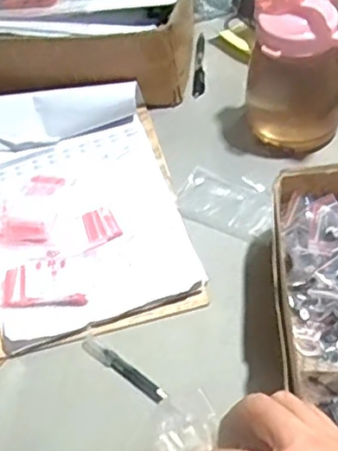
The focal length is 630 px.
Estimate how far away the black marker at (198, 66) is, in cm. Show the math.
Opposite edges: (201, 32), (196, 98)
Actual span parallel to the image plane ≈ 9.2 cm
Span in the image = √((201 - 196)² + (98 - 32)²) = 66 px
Depth = focal length × actual span / span in the image = 630 × 9.2 / 66 = 87.8 cm
